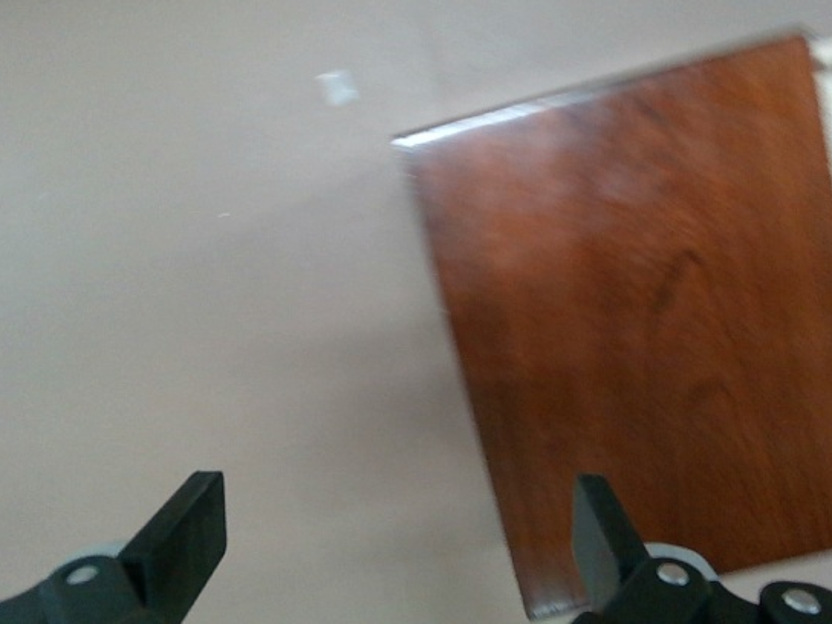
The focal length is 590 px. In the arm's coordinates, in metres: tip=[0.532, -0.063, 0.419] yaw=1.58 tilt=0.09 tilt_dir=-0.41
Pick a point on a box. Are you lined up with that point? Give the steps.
Box: at (663, 318)
Spot straight below the gripper: (443, 252)
Error right in the image ≈ 0.145 m
Error up in the image ≈ -0.012 m
Image right, in the arm's axes = (cos(yaw), sin(yaw)) = (cos(1.58), sin(1.58)) = (-0.009, 1.000)
Image up, in the arm's axes = (-sin(yaw), cos(yaw)) = (-1.000, -0.009)
Move = error right * image right + error up * image up = 0.145 * (-0.009, 1.000) + (-0.012) * (-1.000, -0.009) = (0.011, 0.145) m
New position = tip + move = (0.532, -0.063) + (0.011, 0.145) = (0.543, 0.082) m
Distance to move = sqrt(0.011^2 + 0.145^2) = 0.145 m
Lined up (within 0.02 m)? 0.145 >= 0.02, so no
